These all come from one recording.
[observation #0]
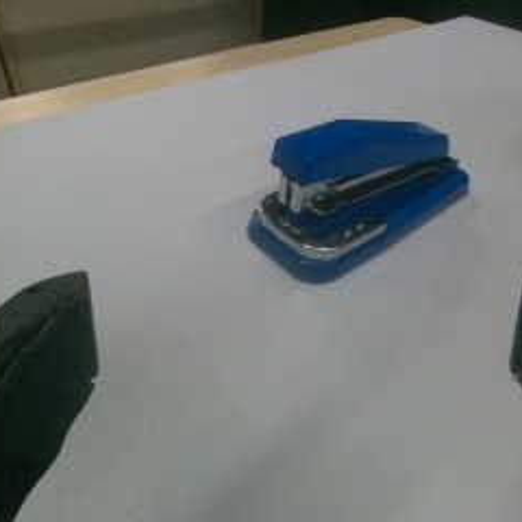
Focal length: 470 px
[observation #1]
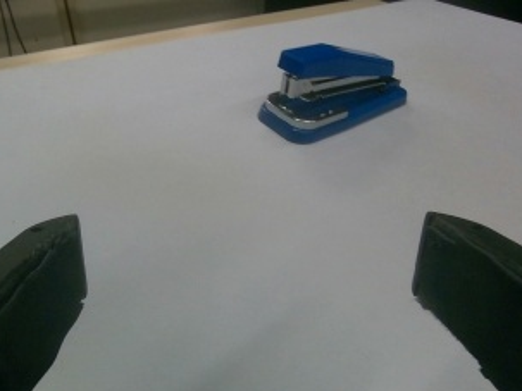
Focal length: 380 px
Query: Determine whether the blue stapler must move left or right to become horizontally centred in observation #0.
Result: Left
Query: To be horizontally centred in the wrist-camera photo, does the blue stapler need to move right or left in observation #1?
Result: Left
